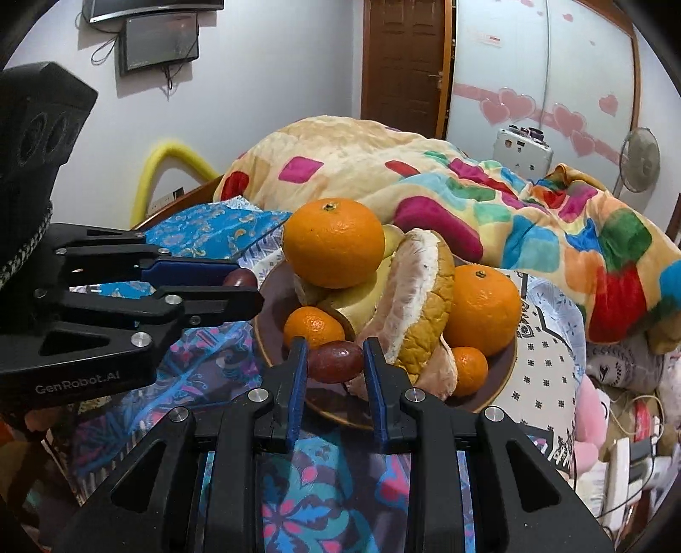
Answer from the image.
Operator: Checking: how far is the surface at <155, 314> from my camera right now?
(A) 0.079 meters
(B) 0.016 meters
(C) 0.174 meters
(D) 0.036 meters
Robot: (A) 0.079 meters
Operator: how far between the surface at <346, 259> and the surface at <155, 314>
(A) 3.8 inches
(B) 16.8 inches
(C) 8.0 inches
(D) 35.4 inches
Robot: (A) 3.8 inches
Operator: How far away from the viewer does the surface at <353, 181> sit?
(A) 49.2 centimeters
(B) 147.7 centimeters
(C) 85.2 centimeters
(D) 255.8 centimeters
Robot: (A) 49.2 centimeters
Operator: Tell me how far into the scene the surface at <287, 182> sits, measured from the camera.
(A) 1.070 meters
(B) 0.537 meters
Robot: (B) 0.537 meters
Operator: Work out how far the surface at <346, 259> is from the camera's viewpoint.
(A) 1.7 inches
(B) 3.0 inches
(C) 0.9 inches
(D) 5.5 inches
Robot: (D) 5.5 inches
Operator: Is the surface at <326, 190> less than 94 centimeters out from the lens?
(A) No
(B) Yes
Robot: (B) Yes
